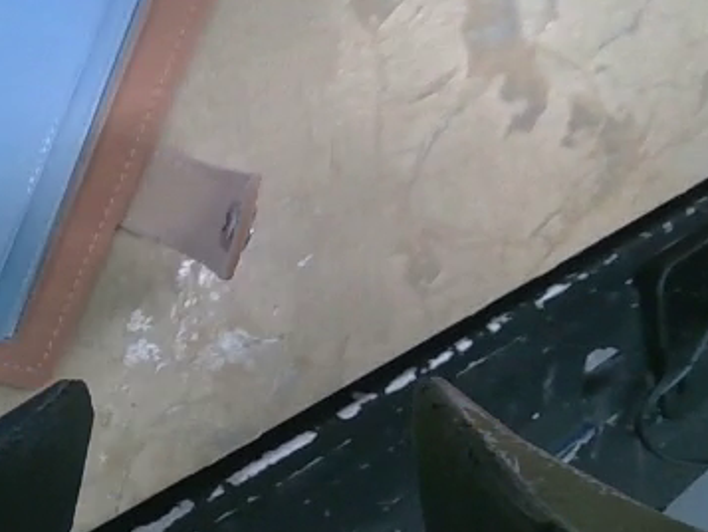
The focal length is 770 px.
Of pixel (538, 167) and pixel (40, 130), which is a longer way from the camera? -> I'd go with pixel (538, 167).
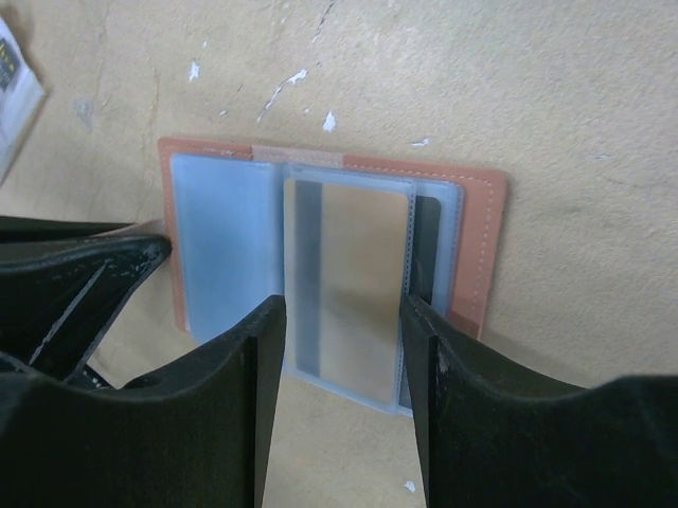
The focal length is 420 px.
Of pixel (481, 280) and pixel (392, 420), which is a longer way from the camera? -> I'd go with pixel (392, 420).
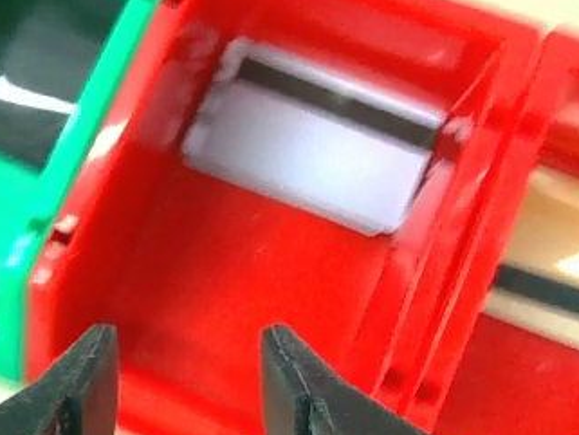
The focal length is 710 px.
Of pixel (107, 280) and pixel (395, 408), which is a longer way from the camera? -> I'd go with pixel (107, 280).
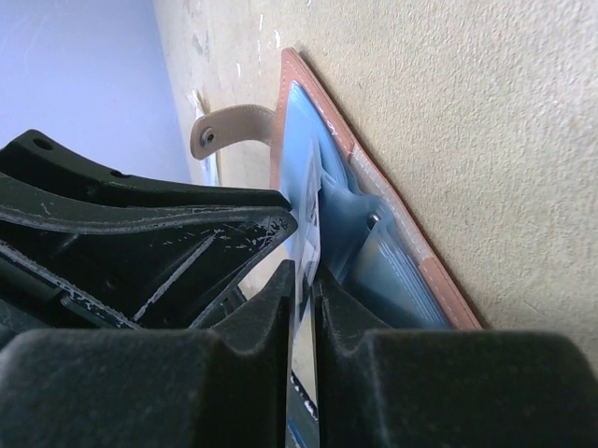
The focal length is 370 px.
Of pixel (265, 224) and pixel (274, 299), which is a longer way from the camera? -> I'd go with pixel (265, 224).
